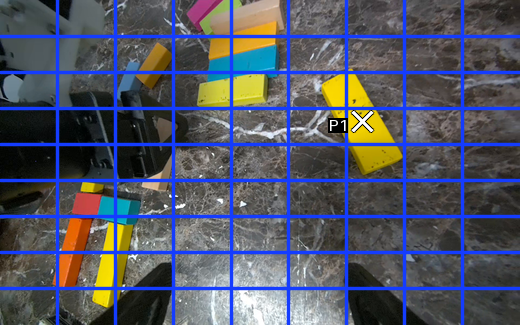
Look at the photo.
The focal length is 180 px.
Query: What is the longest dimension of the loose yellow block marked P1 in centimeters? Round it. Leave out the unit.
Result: 9
